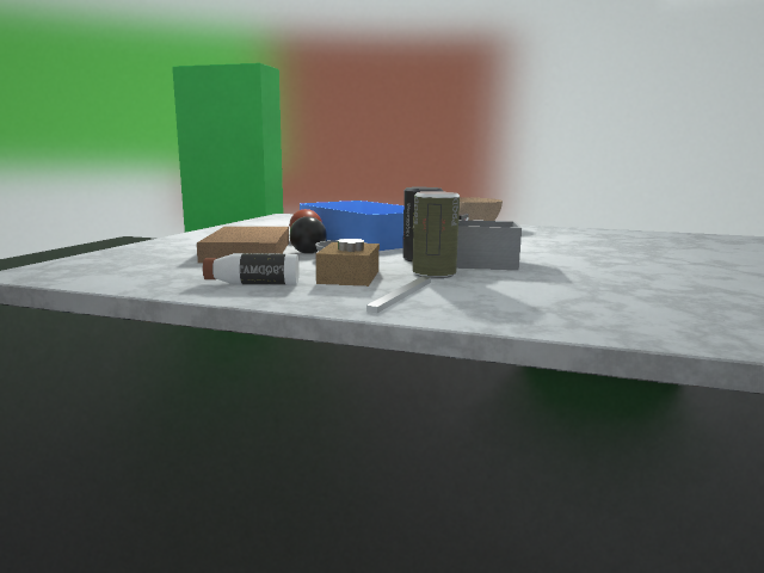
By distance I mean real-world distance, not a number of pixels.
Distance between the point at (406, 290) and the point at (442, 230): 13 centimeters
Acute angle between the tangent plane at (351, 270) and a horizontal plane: 90°
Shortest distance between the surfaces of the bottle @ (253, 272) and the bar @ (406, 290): 13 centimeters
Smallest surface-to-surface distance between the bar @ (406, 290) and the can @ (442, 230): 2 centimeters
